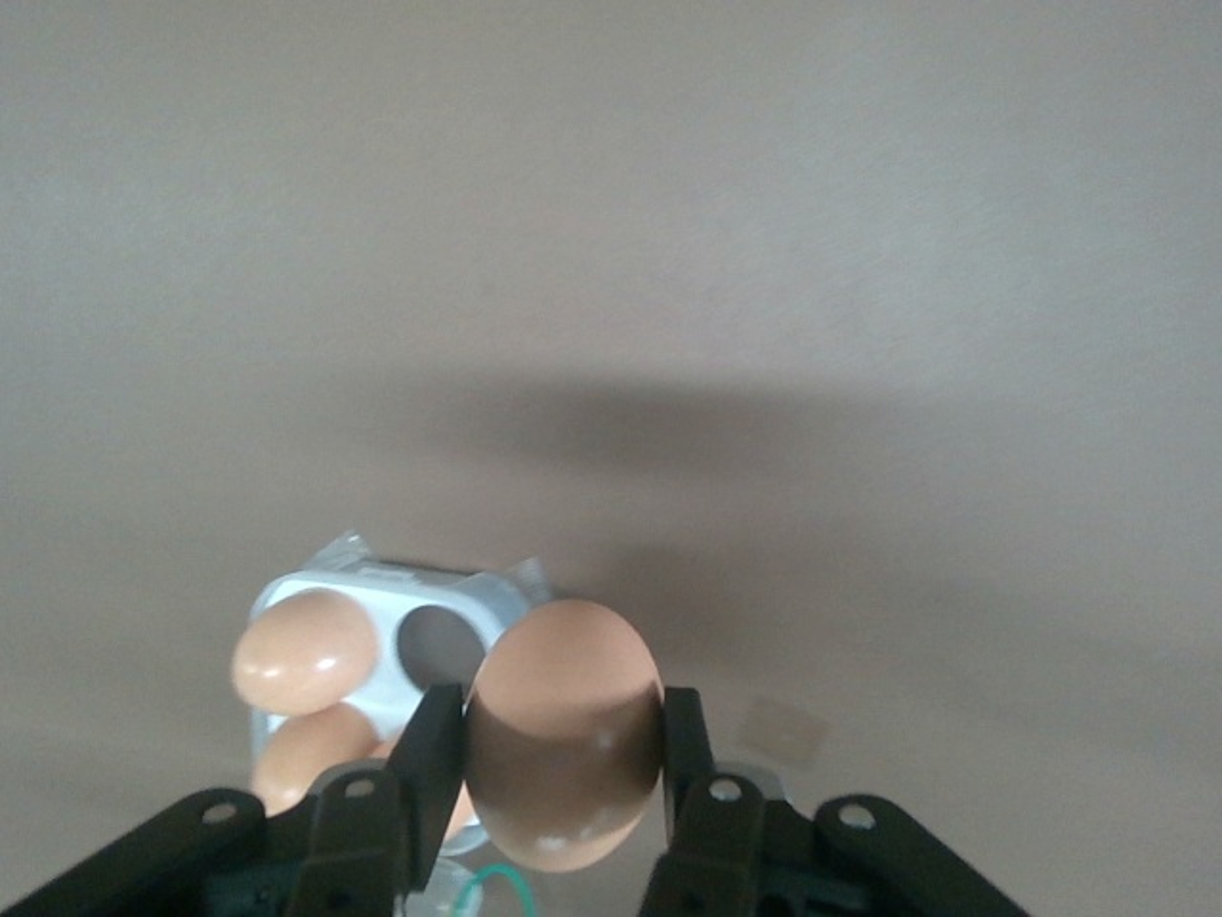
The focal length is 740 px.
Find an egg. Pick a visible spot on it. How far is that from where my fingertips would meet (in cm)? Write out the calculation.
Where the fingertips would meet: at (567, 730), depth ≈ 16.4 cm
Egg: at (566, 692), depth ≈ 14.9 cm
Ahead = object depth - fingertip depth = 14.9 - 16.4 = -1.5 cm
Right of the fingertips ≈ 0.1 cm
Down from the fingertips ≈ -1.3 cm
Distance = √(ahead² + right² + down²) = √((-1.5)² + 0.1² + (-1.3)²) = 2.0 cm
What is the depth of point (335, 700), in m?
0.278
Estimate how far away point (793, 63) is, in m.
0.240
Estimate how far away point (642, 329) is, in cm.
26.5
